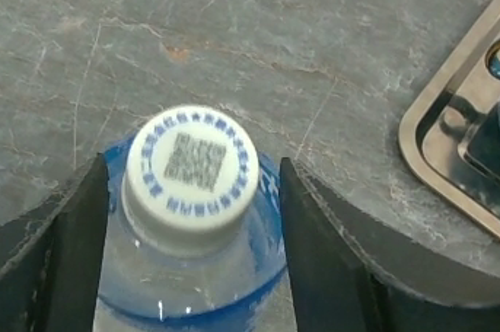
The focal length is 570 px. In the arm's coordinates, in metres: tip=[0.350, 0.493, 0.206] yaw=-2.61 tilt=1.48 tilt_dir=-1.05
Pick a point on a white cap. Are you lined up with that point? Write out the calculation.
White cap: pixel (190, 165)
Where the gripper would land if lowered vertically: (194, 173)
Error right in the picture ≈ -0.003 m
Error up in the picture ≈ -0.009 m
Picture right, in the arm's axes = (cos(yaw), sin(yaw)) = (cos(-2.61), sin(-2.61)) = (-0.862, -0.507)
Picture up, in the arm's axes = (-sin(yaw), cos(yaw)) = (0.507, -0.862)
Move = error right × picture right + error up × picture up = -0.003 × (-0.862, -0.507) + (-0.009) × (0.507, -0.862) = (-0.002, 0.009) m
Target = tip + move = (0.350, 0.493) + (-0.002, 0.009) = (0.348, 0.502) m
Distance to move = √((-0.002)² + 0.009²) = 0.009 m
Lined up (within 0.02 m)? 0.009 < 0.02, so yes
